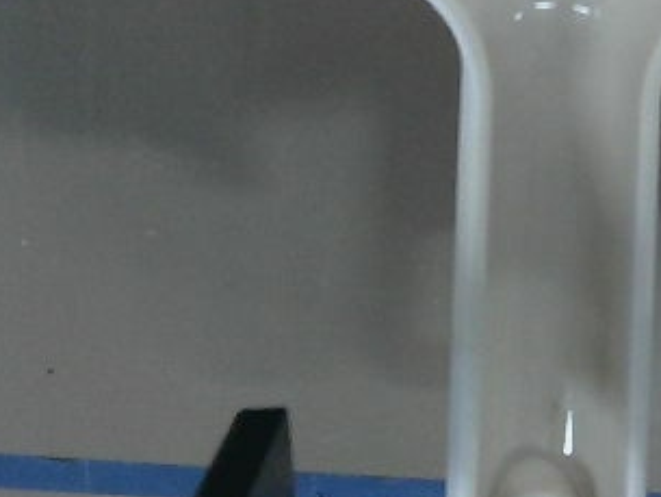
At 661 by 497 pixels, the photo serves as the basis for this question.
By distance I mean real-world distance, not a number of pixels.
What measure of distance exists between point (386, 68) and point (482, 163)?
7.4 cm

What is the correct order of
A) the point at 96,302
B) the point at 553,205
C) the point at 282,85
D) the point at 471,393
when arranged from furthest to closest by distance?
the point at 96,302, the point at 282,85, the point at 553,205, the point at 471,393

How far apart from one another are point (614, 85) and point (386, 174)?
2.95 inches

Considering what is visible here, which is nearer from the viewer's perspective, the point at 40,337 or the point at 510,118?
the point at 510,118

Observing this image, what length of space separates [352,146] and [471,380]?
0.09 meters

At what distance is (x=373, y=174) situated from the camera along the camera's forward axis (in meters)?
0.23

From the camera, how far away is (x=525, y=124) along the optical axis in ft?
0.53

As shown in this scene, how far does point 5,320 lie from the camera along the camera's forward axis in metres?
0.25

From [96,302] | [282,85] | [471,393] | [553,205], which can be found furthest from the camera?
[96,302]

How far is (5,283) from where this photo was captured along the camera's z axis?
0.24 meters

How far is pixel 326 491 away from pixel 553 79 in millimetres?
136

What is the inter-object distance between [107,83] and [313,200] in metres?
0.05

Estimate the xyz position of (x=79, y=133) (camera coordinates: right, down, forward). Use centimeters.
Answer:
(-5.3, -2.5, 22.8)

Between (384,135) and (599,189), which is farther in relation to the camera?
(384,135)

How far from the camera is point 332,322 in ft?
0.79

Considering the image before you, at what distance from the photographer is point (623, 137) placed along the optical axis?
0.536 ft

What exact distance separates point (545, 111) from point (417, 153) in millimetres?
63

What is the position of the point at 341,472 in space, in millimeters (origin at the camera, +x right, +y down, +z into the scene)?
(3, 55, 256)

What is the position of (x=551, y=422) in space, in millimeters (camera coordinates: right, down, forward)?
(36, 28, 164)

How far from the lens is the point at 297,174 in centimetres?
22.7

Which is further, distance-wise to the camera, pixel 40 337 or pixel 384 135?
pixel 40 337

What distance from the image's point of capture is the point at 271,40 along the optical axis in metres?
0.22

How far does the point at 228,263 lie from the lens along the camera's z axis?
0.777ft
